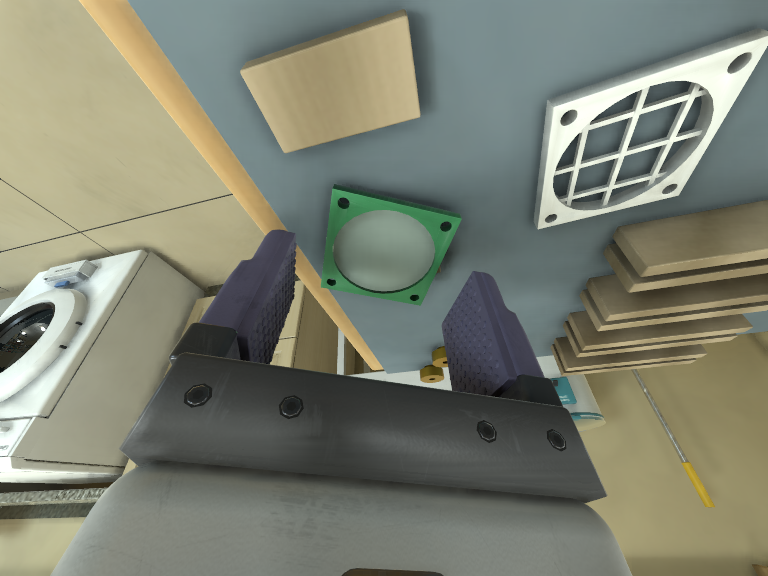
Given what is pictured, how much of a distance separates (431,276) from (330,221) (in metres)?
0.06

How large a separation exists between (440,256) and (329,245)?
55 millimetres

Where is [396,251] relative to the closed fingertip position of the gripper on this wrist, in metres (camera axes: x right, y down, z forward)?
(0.009, -0.017, 0.012)

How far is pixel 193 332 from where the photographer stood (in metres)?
0.07

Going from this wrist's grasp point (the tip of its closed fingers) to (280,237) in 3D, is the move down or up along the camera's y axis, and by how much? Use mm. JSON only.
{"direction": "up", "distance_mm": 17}

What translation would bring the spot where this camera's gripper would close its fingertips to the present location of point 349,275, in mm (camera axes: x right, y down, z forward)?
(-16, -5, 23)

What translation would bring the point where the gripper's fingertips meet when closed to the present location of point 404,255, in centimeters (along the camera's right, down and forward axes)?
(1.3, -1.5, 1.3)

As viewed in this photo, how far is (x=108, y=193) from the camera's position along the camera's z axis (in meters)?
1.06

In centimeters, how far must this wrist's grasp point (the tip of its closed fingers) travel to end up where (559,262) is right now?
11.5

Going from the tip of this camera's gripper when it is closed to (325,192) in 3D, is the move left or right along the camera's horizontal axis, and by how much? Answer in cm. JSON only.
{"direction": "left", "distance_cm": 2.3}

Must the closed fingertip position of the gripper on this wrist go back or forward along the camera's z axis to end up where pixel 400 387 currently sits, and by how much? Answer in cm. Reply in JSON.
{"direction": "back", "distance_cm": 6.4}

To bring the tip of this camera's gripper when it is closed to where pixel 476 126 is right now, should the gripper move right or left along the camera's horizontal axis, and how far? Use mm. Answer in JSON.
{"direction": "right", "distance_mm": 37}

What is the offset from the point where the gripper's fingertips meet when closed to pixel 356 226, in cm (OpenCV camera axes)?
(-1.0, -2.7, 0.2)

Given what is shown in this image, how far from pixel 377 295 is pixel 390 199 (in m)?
0.06

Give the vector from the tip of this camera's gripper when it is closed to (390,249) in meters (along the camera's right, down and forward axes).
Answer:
(0.006, -0.018, 0.011)

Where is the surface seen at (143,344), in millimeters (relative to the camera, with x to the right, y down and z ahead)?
(-1001, 235, 1192)

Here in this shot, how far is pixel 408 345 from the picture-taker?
0.26m

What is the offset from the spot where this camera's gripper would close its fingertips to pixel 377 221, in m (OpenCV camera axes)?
(0.000, -0.029, 0.000)

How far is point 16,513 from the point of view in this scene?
181.1 cm

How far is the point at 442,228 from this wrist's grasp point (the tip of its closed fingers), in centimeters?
4.0
